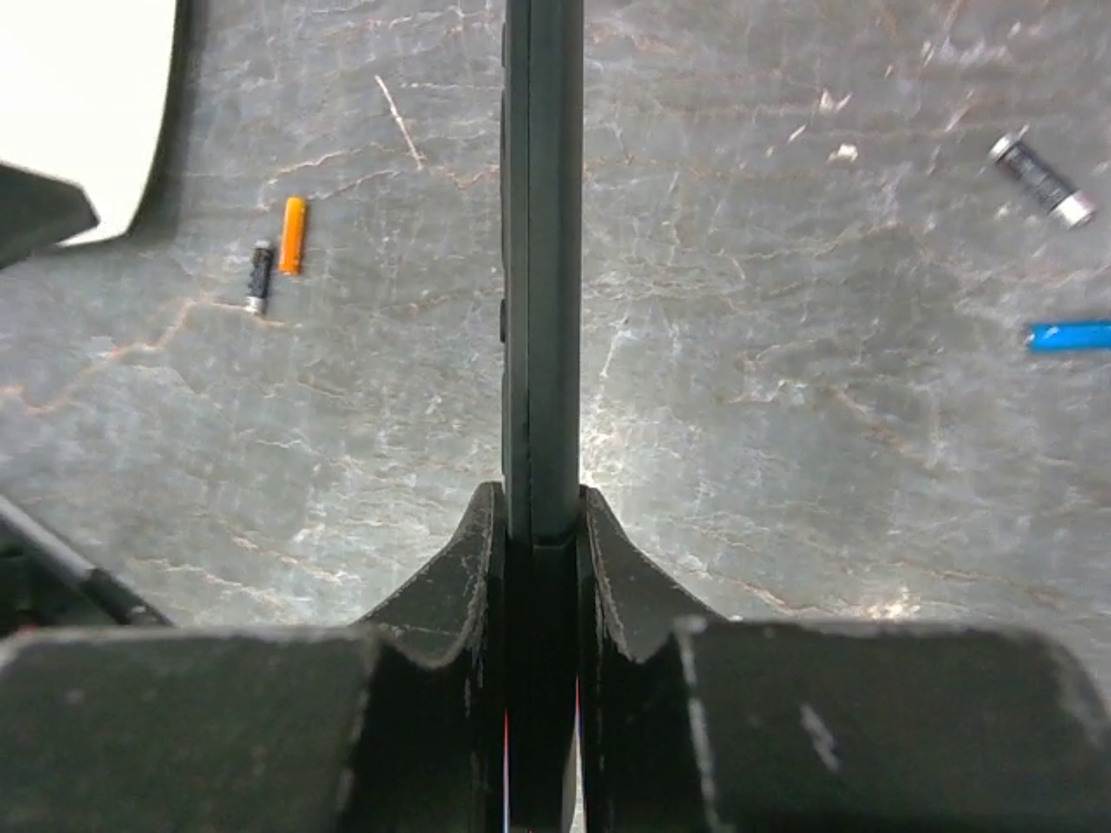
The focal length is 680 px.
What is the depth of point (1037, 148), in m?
0.260
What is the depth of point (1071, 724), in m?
0.032
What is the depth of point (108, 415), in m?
0.425
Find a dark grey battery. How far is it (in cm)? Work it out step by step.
Position in the image: (1012, 155)
Endpoints: (997, 142), (1085, 221)
Span in the image = √((1085 - 997)² + (221 - 142)²) = 118 px
Actual span ≈ 4.3 cm
Depth = focal length · actual span / span in the image = 680 · 4.3 / 118 = 24.8 cm
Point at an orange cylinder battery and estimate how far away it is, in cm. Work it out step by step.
Position in the image: (295, 207)
Endpoints: (288, 273), (297, 196)
Span in the image = √((297 - 288)² + (273 - 196)²) = 78 px
Actual span ≈ 4.5 cm
Depth = focal length · actual span / span in the image = 680 · 4.5 / 78 = 39.2 cm
